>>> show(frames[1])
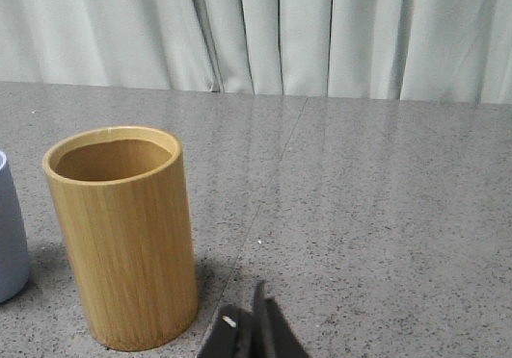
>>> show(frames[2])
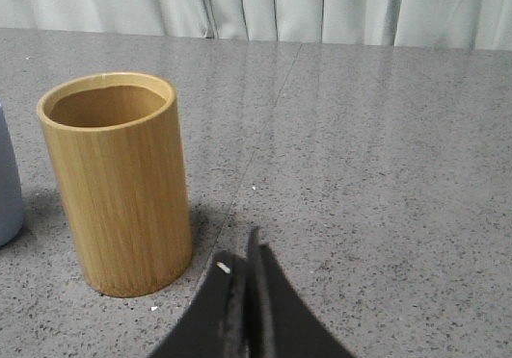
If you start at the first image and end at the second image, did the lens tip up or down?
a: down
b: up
a
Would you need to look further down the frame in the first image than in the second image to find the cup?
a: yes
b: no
a
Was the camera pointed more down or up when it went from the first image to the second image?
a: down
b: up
a
